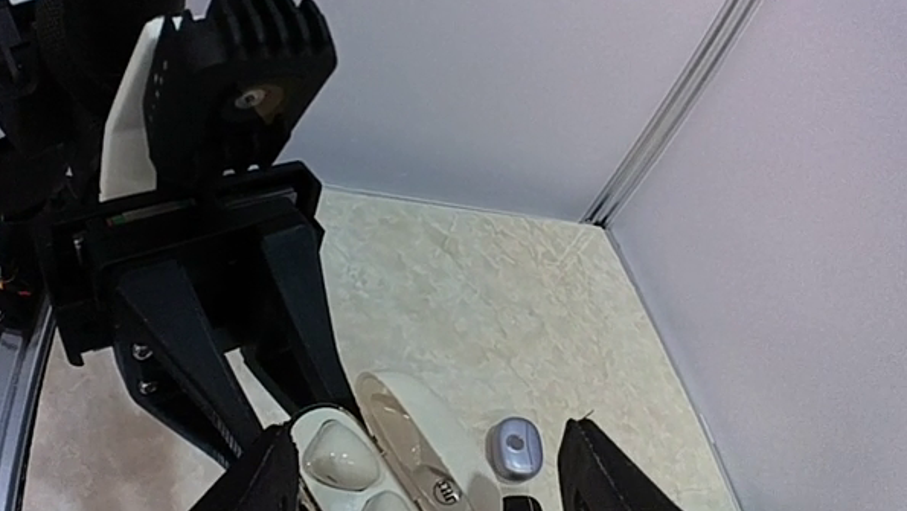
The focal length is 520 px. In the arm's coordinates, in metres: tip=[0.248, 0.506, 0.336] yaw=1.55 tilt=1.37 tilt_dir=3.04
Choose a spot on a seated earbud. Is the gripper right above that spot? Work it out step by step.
Seated earbud: at (340, 459)
Going straight down, the gripper lands at: (397, 482)
Gap right in the picture ~ -0.014 m
Gap up in the picture ~ 0.004 m
Picture right, in the arm's axes = (cos(yaw), sin(yaw)) = (cos(1.55), sin(1.55)) = (0.021, 1.000)
Picture up, in the arm's axes = (-sin(yaw), cos(yaw)) = (-1.000, 0.021)
Move = gap right * picture right + gap up * picture up = -0.014 * (0.021, 1.000) + 0.004 * (-1.000, 0.021) = (-0.004, -0.014) m
New position = tip + move = (0.248, 0.506) + (-0.004, -0.014) = (0.244, 0.492) m
Distance to move = sqrt((-0.004)**2 + (-0.014)**2) = 0.015 m
Lined up (within 0.02 m)? 0.015 < 0.02, so yes
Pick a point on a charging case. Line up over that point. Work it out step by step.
Charging case: at (439, 470)
Going straight down, the gripper lands at: (397, 482)
Gap right in the picture ~ 0.009 m
Gap up in the picture ~ 0.003 m
Picture right, in the arm's axes = (cos(yaw), sin(yaw)) = (cos(1.55), sin(1.55)) = (0.021, 1.000)
Picture up, in the arm's axes = (-sin(yaw), cos(yaw)) = (-1.000, 0.021)
Move = gap right * picture right + gap up * picture up = 0.009 * (0.021, 1.000) + 0.003 * (-1.000, 0.021) = (-0.003, 0.009) m
New position = tip + move = (0.248, 0.506) + (-0.003, 0.009) = (0.245, 0.515) m
Distance to move = sqrt((-0.003)**2 + 0.009**2) = 0.009 m
Lined up before moving (within 0.02 m)? 0.009 < 0.02, so yes
